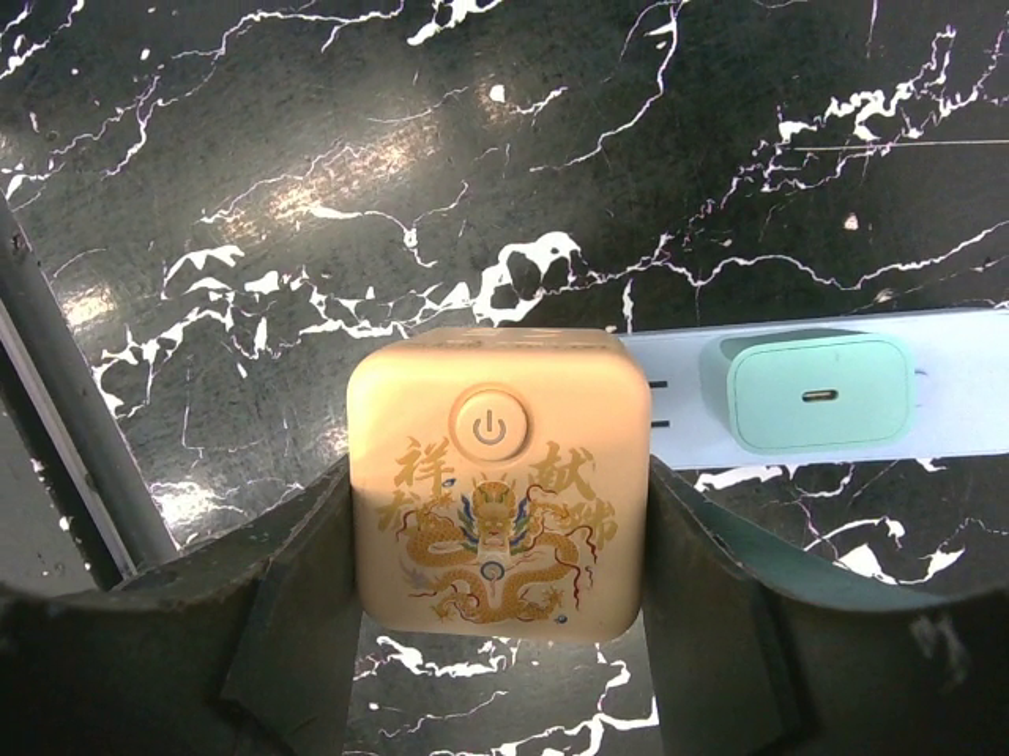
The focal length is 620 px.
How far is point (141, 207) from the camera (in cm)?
23.6
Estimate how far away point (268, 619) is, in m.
0.080
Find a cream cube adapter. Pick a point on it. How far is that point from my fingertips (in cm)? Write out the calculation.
Where the fingertips would meet: pixel (503, 465), depth ≈ 14.9 cm
Cream cube adapter: pixel (498, 440), depth ≈ 11.0 cm
Forward = object depth − fingertip depth = 11.0 − 14.9 = -3.9 cm
Right of the fingertips ≈ 0.0 cm
Down from the fingertips ≈ -1.0 cm
Straight-line distance = √(forward² + right² + down²) = √((-3.9)² + 0.0² + (-1.0)²) = 4.0 cm
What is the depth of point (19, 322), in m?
0.257
